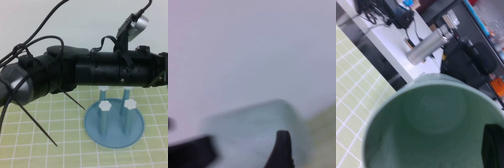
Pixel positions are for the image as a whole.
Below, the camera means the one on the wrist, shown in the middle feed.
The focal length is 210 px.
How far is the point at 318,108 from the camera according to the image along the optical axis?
598mm

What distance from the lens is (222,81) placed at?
56.5cm

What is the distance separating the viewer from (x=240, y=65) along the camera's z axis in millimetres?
536

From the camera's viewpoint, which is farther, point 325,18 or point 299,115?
point 299,115

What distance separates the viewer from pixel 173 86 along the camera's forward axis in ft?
1.917

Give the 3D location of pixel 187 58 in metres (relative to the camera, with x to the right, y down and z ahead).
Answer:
(-0.160, -0.064, 0.532)

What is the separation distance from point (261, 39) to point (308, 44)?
11.2cm

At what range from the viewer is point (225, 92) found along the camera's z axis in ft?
1.915

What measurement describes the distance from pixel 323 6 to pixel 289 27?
8.2cm

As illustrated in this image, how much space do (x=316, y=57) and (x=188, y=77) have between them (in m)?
0.332

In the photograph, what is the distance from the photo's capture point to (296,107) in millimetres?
601

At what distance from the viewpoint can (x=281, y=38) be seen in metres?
0.491

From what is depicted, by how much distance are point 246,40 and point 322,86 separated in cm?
23.6

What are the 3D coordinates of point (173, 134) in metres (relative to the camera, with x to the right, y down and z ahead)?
(-0.247, 0.162, 0.683)

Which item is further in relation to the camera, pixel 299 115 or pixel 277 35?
pixel 299 115

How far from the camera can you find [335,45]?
1.636 feet

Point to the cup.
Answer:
(252, 122)
